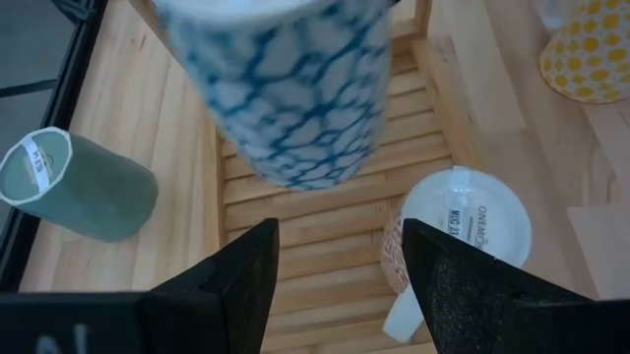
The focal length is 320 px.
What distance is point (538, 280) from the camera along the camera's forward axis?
0.212 ft

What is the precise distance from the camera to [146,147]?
37.3 cm

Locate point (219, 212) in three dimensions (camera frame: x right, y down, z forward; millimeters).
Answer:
(-95, 31, 305)

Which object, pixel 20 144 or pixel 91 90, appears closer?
pixel 20 144

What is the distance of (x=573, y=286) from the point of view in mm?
246

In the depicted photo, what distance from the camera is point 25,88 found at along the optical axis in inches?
69.44

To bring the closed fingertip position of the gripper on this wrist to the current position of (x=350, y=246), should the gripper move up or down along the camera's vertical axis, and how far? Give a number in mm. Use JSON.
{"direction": "down", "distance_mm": 39}

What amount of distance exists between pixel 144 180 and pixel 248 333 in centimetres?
30.9

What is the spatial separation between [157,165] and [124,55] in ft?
0.676

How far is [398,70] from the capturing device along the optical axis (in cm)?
35.0

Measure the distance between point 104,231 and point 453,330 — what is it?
0.333 meters

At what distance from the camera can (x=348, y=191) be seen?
305mm

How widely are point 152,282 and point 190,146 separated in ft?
0.493

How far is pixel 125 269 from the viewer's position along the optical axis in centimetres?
31.3

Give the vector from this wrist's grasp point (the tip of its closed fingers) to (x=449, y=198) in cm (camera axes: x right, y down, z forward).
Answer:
(6.5, -0.9, 7.2)

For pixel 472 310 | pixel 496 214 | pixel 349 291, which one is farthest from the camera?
pixel 349 291

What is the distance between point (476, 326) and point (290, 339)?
8.94 inches

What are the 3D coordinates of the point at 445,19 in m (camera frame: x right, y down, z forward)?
(0.150, -0.191, 0.372)

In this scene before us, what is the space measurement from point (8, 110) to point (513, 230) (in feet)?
7.861

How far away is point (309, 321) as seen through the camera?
26.7cm

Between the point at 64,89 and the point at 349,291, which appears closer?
the point at 349,291

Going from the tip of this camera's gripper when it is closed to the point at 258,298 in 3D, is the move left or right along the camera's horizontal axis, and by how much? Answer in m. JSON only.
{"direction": "left", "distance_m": 0.025}

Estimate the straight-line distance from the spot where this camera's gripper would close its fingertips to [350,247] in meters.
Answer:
0.182

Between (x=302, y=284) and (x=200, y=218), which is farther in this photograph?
(x=200, y=218)

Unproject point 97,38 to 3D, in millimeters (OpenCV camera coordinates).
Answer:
(-333, -216, 477)

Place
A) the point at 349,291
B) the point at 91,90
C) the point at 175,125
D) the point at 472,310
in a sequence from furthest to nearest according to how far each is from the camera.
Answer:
1. the point at 91,90
2. the point at 175,125
3. the point at 349,291
4. the point at 472,310

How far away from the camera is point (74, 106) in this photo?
0.422 meters
